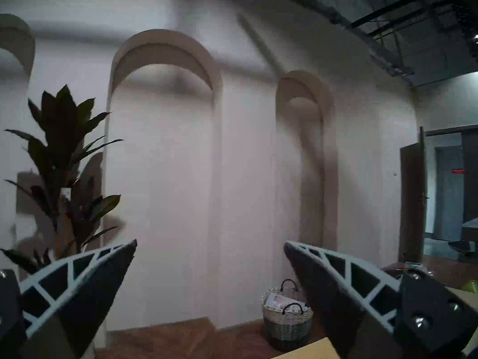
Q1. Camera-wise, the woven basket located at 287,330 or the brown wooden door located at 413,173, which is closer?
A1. the woven basket

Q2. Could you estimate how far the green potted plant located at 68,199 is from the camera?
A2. 42.9in

